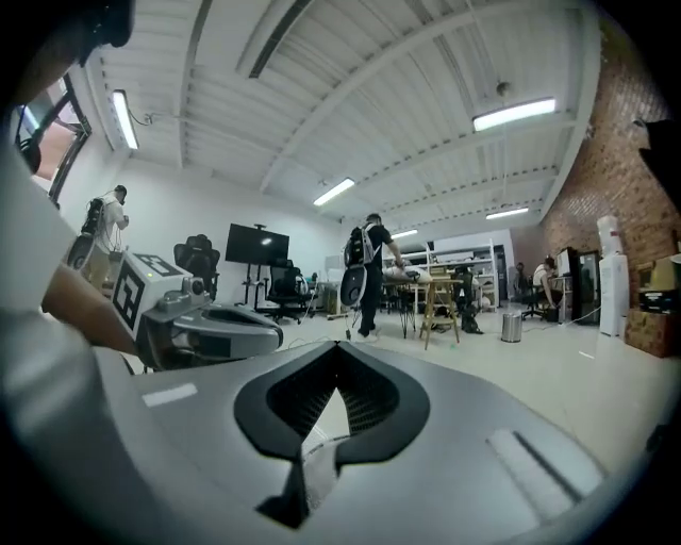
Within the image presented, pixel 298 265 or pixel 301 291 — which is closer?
pixel 301 291

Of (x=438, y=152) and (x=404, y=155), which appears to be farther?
(x=404, y=155)

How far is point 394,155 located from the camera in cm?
247.5

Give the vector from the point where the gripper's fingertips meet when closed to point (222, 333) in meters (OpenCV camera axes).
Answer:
(-0.095, 0.005, 0.010)

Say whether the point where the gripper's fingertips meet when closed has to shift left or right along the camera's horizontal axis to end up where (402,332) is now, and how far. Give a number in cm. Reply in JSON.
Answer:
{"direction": "right", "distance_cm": 92.5}

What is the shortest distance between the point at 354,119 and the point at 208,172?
3.109 metres

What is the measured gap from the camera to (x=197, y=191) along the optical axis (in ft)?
8.030

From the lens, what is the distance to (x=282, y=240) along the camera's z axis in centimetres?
331.6

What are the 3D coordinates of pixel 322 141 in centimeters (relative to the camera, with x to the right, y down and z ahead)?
(-27.5, -208.5, 226.0)

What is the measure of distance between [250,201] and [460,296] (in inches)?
206.23

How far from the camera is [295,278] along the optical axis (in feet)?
10.289

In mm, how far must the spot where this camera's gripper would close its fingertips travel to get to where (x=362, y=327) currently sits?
1805

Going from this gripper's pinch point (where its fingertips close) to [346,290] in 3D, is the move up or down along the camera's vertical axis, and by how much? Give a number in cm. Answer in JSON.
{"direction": "down", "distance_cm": 20.4}

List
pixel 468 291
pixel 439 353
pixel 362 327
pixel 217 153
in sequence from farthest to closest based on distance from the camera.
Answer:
1. pixel 468 291
2. pixel 217 153
3. pixel 362 327
4. pixel 439 353

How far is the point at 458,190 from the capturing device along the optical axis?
302.4cm

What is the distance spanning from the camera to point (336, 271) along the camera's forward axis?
3.333m

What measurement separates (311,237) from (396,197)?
2485 mm

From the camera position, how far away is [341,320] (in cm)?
303.0

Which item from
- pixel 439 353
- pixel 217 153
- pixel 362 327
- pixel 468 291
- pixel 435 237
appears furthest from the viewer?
pixel 435 237

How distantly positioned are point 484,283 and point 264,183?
242.58 inches

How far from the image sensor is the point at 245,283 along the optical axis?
2.769 meters

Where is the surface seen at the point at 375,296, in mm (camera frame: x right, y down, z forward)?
(398, 332, 1764)

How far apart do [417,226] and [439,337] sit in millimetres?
4504

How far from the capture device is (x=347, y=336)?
1.950 meters

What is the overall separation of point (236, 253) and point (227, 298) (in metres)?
0.899

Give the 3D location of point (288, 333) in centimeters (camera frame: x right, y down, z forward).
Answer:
(-66.9, 88.2, 198.1)

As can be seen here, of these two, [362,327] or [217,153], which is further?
[217,153]
